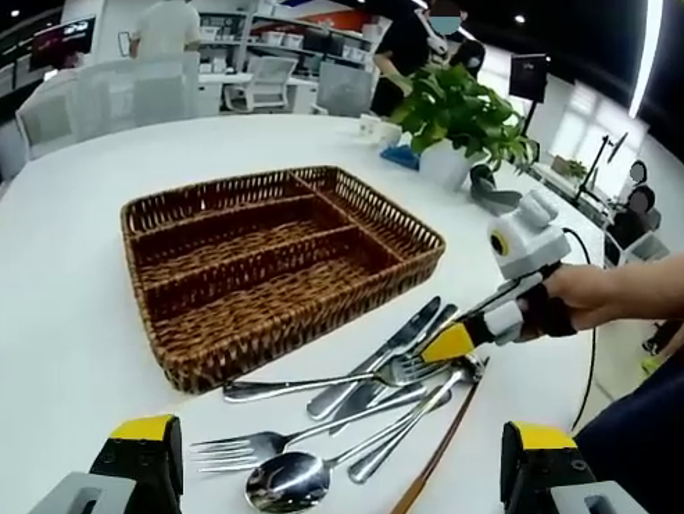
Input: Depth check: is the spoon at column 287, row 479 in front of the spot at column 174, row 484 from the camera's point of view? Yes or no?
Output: no
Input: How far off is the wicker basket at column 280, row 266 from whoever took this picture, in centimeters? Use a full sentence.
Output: Looking through the camera, the wicker basket at column 280, row 266 is about 30.3cm away.
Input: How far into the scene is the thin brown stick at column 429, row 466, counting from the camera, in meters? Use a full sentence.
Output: The distance between the lens and the thin brown stick at column 429, row 466 is 0.183m.
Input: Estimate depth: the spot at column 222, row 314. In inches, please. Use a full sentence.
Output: In camera coordinates, the spot at column 222, row 314 has a depth of 10.0in.
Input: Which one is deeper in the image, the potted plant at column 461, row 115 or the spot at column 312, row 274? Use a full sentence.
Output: For the spot at column 312, row 274 versus the potted plant at column 461, row 115, the deeper object is the potted plant at column 461, row 115.
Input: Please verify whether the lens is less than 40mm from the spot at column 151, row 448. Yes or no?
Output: no
